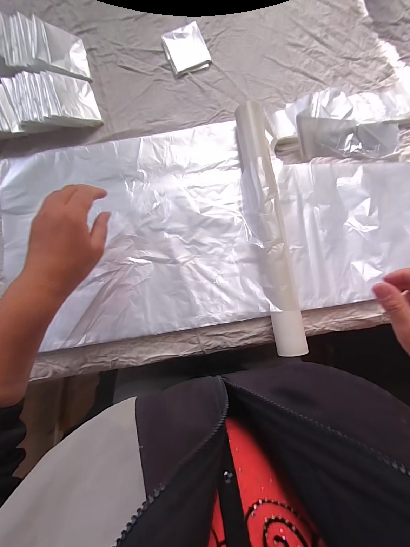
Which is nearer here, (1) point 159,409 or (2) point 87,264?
(1) point 159,409

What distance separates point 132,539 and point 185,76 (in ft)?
1.820

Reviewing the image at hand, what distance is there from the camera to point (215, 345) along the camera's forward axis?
1.182ft

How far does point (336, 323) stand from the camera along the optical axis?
356 mm

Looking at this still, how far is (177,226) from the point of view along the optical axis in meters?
0.373

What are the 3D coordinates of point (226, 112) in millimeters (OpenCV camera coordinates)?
(36, -267, 408)

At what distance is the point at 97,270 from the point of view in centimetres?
37.1

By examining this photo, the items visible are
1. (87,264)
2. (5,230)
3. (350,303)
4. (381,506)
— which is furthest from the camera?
(5,230)

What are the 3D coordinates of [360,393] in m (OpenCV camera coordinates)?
(0.105, 0.080, 0.166)

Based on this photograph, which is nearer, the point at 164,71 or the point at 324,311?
the point at 324,311

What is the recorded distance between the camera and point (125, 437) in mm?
191

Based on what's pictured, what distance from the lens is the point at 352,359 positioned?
1.566 ft

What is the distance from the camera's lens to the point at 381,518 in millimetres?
123

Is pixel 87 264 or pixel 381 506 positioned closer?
pixel 381 506

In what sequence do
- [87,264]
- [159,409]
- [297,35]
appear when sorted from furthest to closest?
[297,35], [87,264], [159,409]

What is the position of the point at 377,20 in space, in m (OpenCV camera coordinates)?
(0.295, -0.431, 0.421)

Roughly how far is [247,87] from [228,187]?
184 mm

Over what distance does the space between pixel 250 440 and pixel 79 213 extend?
27.3 cm

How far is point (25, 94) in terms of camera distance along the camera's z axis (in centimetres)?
39.3

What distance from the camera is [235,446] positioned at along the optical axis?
0.696ft

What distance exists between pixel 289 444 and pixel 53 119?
20.25 inches

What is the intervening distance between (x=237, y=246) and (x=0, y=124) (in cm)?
42.0

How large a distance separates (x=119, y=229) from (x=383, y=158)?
422mm
